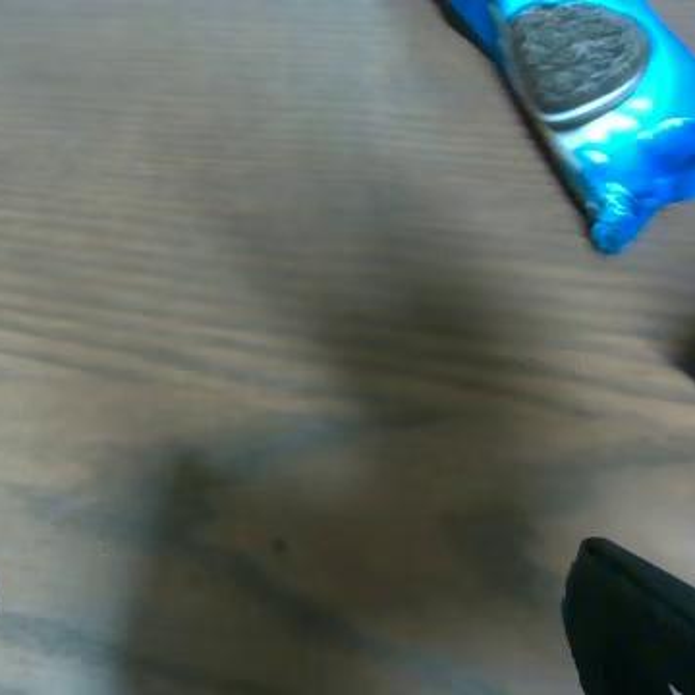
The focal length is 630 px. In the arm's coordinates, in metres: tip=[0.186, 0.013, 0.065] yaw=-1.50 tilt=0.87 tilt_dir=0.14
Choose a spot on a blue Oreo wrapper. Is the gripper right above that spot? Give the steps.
Blue Oreo wrapper: pixel (645, 126)
Spot straight below the gripper: (287, 590)
Offset right in the picture ~ 0.100 m
Offset up in the picture ~ 0.118 m
Picture right, in the arm's axes = (cos(yaw), sin(yaw)) = (cos(-1.50), sin(-1.50)) = (0.071, -0.997)
Picture up, in the arm's axes = (-sin(yaw), cos(yaw)) = (0.997, 0.071)
Move = offset right * picture right + offset up * picture up = 0.100 * (0.071, -0.997) + 0.118 * (0.997, 0.071) = (0.125, -0.091) m
Target = tip + move = (0.186, 0.013) + (0.125, -0.091) = (0.311, -0.078) m
Distance to move = sqrt(0.125**2 + (-0.091)**2) = 0.155 m
Lined up (within 0.02 m)? 0.155 >= 0.02, so no
